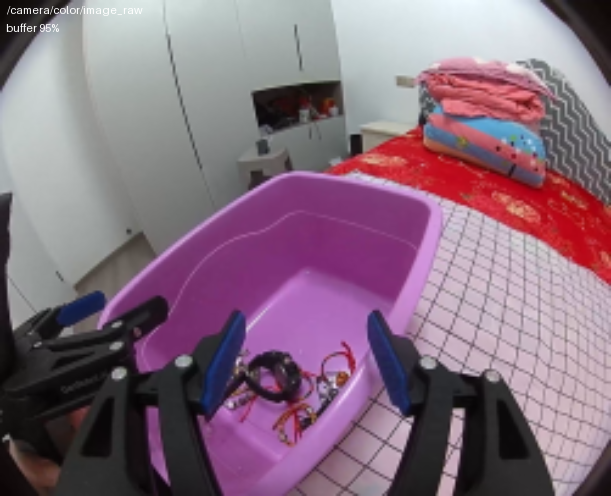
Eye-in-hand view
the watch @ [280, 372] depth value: 274mm
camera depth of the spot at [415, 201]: 254mm
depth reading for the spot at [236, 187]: 1615mm
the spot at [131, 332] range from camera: 96mm
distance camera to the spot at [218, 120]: 1267mm
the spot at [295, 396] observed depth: 277mm
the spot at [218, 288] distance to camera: 313mm
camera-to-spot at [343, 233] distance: 360mm
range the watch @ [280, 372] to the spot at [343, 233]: 223mm
